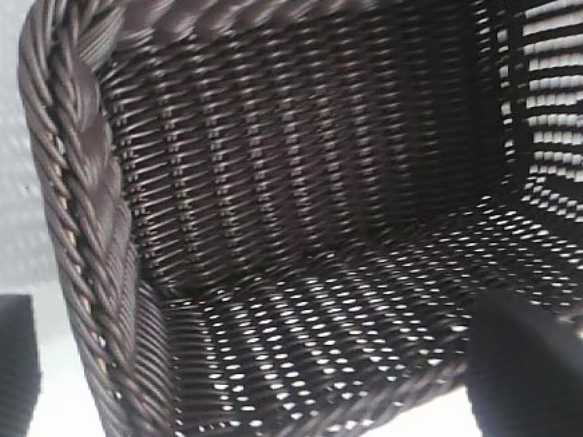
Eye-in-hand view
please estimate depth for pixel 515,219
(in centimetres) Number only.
37.1
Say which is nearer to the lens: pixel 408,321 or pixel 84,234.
pixel 84,234
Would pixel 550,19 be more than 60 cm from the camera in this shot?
Nope
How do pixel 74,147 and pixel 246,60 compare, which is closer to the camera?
pixel 74,147
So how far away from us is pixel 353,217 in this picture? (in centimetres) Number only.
35.8
